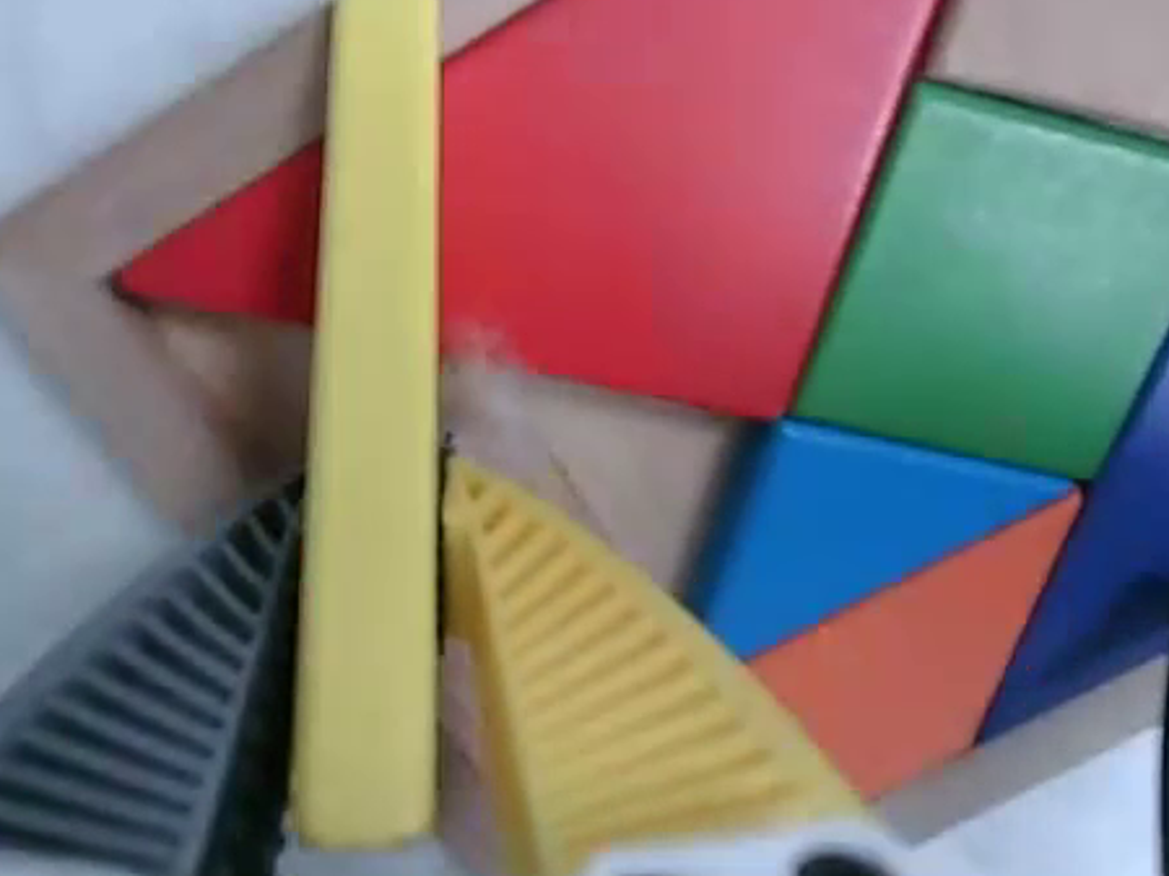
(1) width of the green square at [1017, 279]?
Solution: Somewhere near 3.3 cm.
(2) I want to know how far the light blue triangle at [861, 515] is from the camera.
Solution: Its depth is about 12.2 cm.
